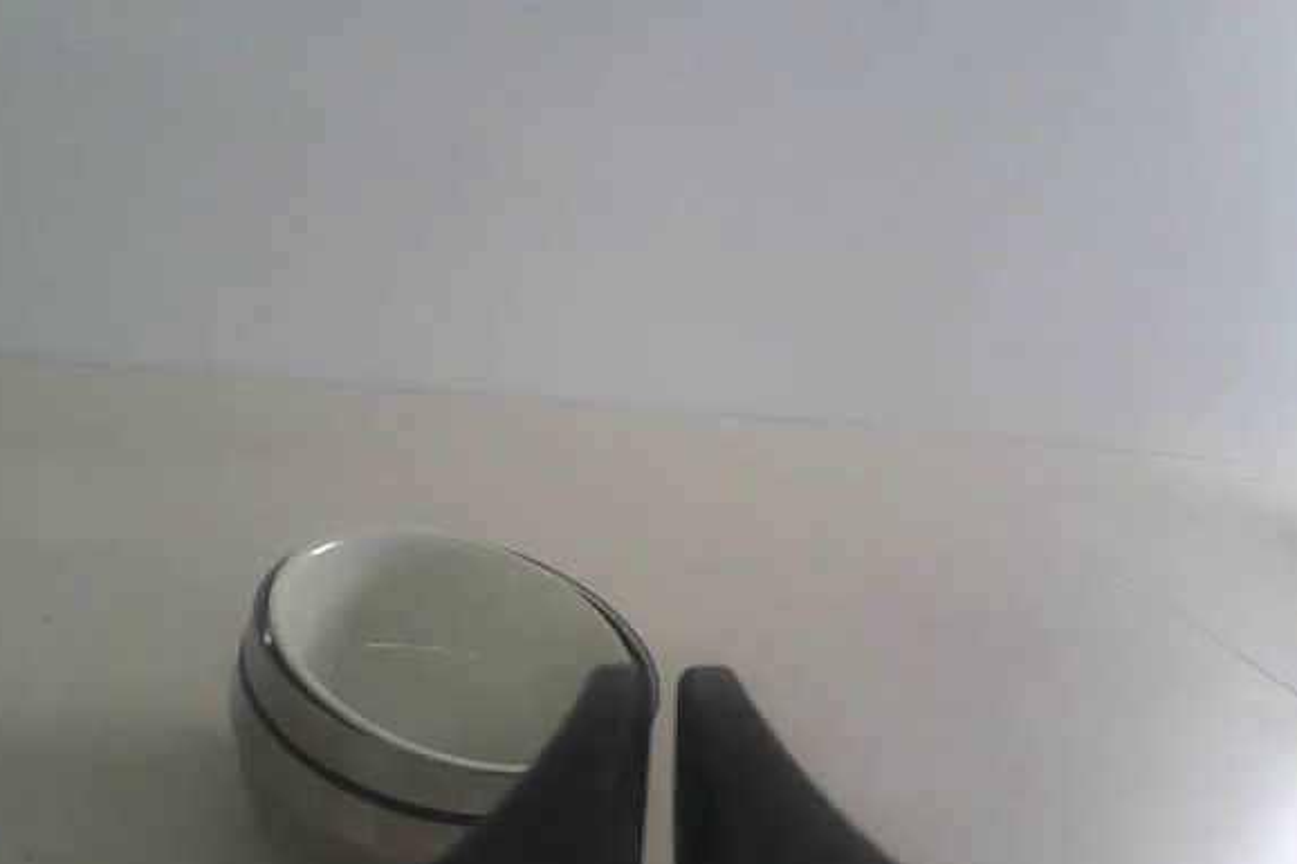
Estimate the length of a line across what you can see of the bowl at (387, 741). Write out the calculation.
Actual size ≈ 13.5 cm
Opposite edges: (248, 788), (555, 570)
Size in the image = sqrt((555 - 248)^2 + (788 - 570)^2) = 377 px
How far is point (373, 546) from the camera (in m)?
0.401
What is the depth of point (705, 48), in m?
0.733
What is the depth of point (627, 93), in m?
0.727
